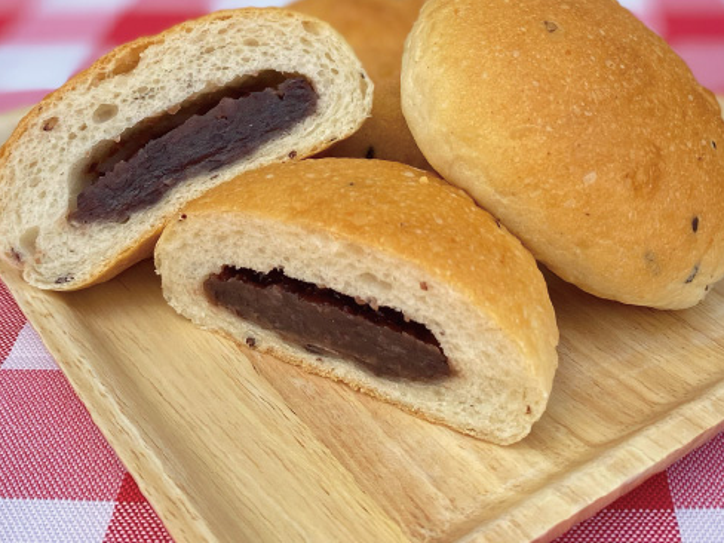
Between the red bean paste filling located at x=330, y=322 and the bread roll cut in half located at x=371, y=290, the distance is 0.6 in.
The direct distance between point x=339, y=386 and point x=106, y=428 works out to 2.1 in.
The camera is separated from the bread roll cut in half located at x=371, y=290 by 12.8 in.
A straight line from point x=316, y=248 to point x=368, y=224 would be 0.5 in long.
